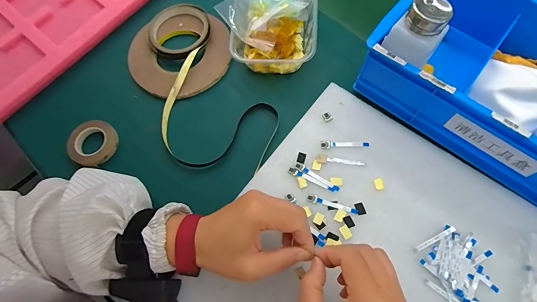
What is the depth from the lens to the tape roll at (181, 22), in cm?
48.7
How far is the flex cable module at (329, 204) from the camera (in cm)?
37.9
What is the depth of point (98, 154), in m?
0.430
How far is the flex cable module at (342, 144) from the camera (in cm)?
40.7
